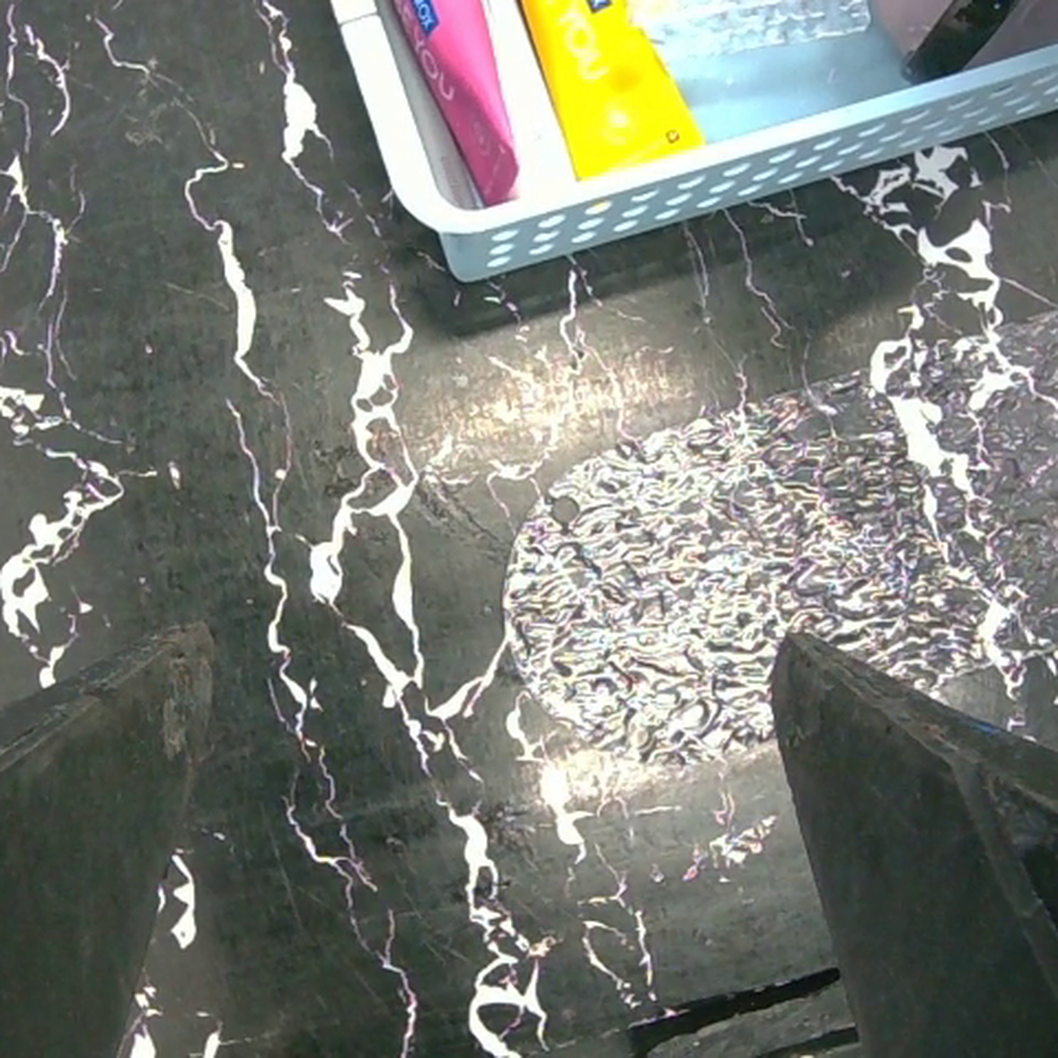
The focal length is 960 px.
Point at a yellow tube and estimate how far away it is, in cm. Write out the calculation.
Location: (627, 122)
Opposite edges: (551, 92), (658, 57)
Size in pixels = √((658 − 551)² + (92 − 57)²) = 113 px
Real size ≈ 3.8 cm
Distance from the camera = focal length × real size / size in pixels = 960 × 3.8 / 113 = 32.3 cm
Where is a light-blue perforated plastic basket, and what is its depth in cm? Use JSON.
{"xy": [827, 122], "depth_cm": 26.1}
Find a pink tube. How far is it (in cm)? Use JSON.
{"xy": [452, 65], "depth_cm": 30.3}
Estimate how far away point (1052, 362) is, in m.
0.349
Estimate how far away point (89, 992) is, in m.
0.107
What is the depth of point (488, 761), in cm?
33.8
